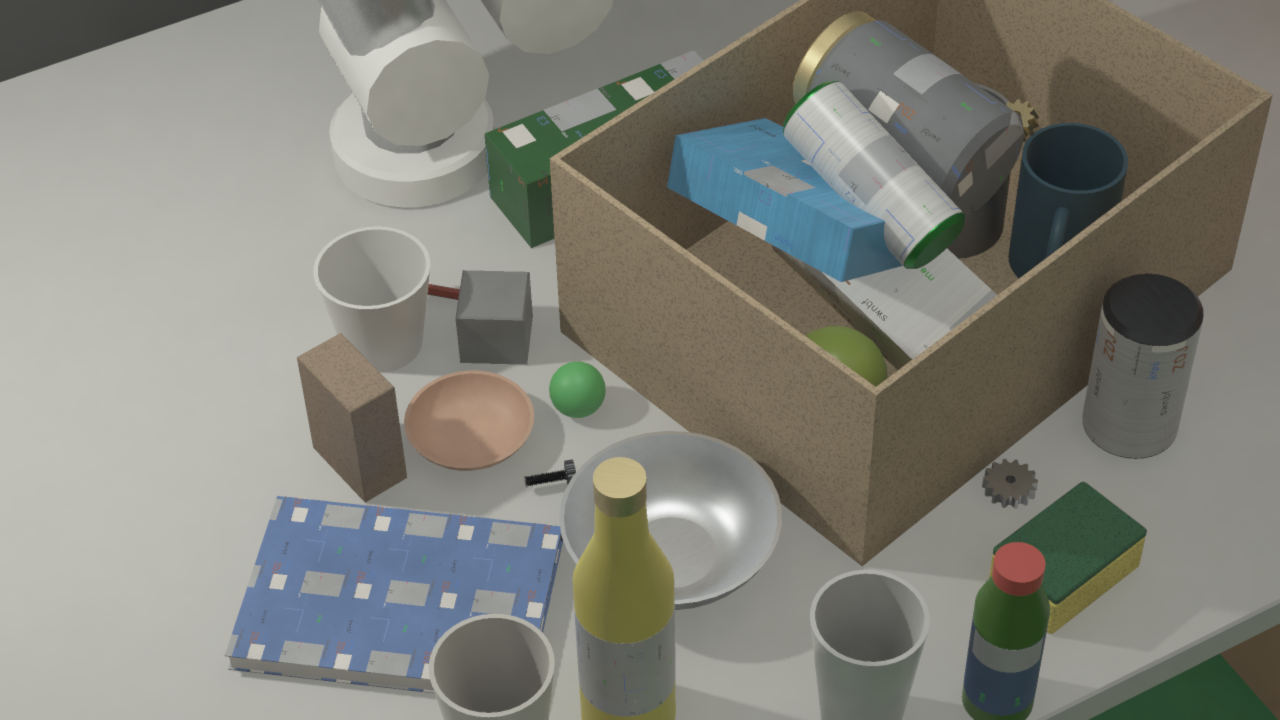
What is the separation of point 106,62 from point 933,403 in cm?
80.5

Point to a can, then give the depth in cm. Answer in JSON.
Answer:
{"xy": [1141, 365], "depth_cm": 155.5}

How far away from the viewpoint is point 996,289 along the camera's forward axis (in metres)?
1.737

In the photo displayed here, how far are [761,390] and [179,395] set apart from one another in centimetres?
43.1

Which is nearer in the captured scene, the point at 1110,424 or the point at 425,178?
the point at 1110,424

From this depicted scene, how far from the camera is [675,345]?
5.252ft

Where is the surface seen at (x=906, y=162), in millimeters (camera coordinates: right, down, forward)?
(177, -132, 1573)

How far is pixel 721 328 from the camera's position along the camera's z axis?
60.72 inches

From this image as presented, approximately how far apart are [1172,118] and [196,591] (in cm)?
76.7

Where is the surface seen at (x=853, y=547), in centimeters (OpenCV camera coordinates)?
(14.1, 12.4, 156.4)

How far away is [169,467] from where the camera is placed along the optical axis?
1638mm

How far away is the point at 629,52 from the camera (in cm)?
193.3

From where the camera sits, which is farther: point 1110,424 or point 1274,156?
point 1274,156

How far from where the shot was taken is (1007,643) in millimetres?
1414

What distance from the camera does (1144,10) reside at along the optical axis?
1.958m

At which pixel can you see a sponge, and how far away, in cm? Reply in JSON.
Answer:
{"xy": [1081, 550], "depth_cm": 152.5}

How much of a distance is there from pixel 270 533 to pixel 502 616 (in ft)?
0.769

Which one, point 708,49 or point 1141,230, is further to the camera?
point 708,49

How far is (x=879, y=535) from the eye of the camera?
1.561 m
